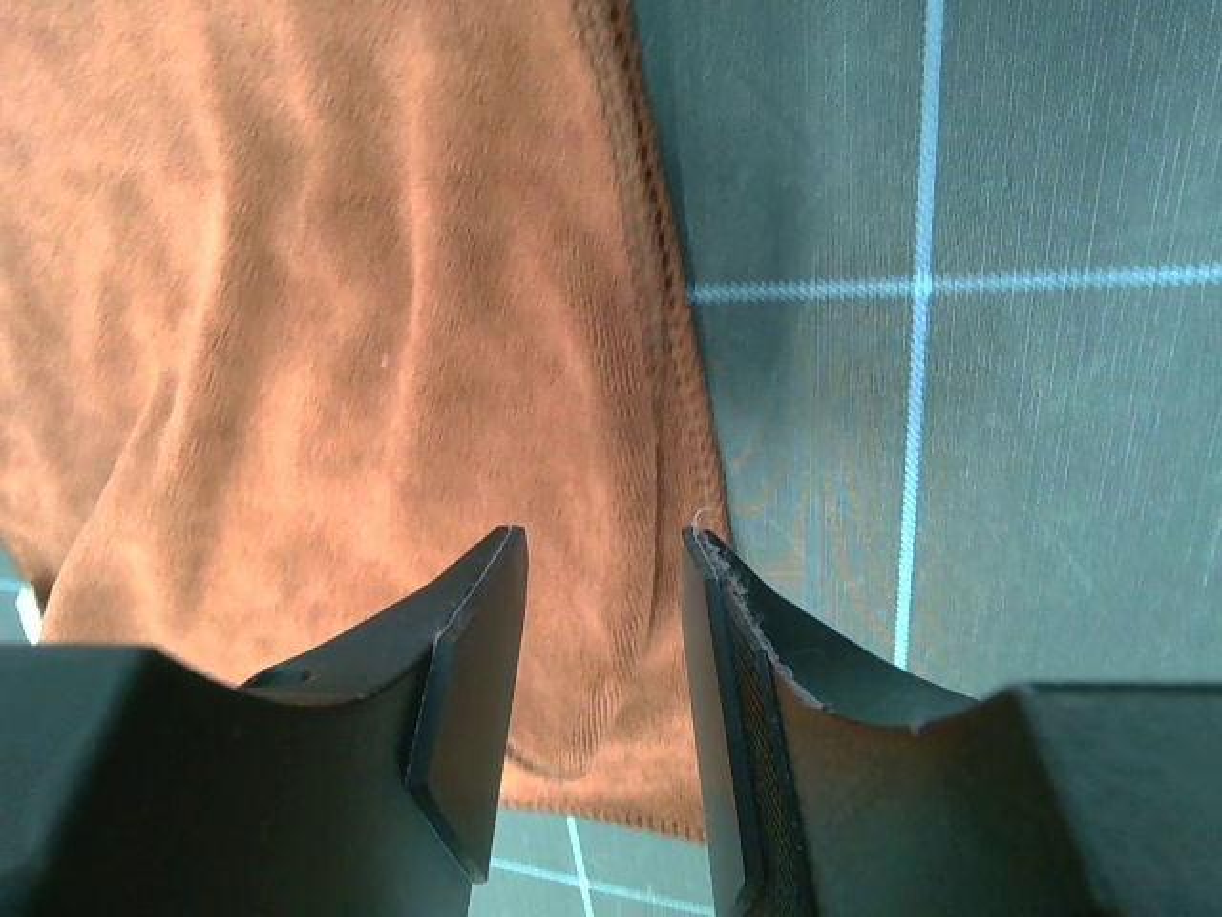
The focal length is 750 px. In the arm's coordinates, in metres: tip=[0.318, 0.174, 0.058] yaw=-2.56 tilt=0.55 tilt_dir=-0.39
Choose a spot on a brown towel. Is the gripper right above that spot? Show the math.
Brown towel: at (346, 316)
Going straight down, the gripper lands at: (650, 475)
Gap right in the image ~ -0.085 m
Gap up in the image ~ 0.031 m
Image right, in the arm's axes = (cos(yaw), sin(yaw)) = (cos(-2.56), sin(-2.56)) = (-0.836, -0.549)
Image up, in the arm's axes = (-sin(yaw), cos(yaw)) = (0.549, -0.836)
Move = gap right * image right + gap up * image up = -0.085 * (-0.836, -0.549) + 0.031 * (0.549, -0.836) = (0.088, 0.021) m
Target = tip + move = (0.318, 0.174) + (0.088, 0.021) = (0.406, 0.195) m
Distance to move = sqrt(0.088**2 + 0.021**2) = 0.090 m
Lined up (within 0.02 m)? 0.090 >= 0.02, so no
